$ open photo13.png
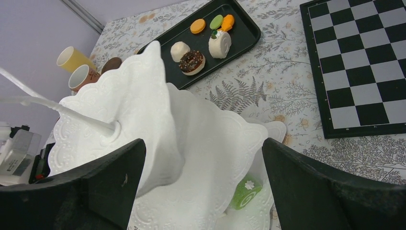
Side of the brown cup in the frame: left.
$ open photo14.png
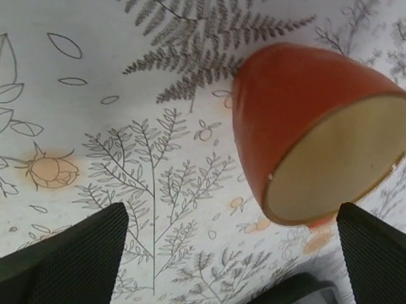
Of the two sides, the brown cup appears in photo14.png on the right.
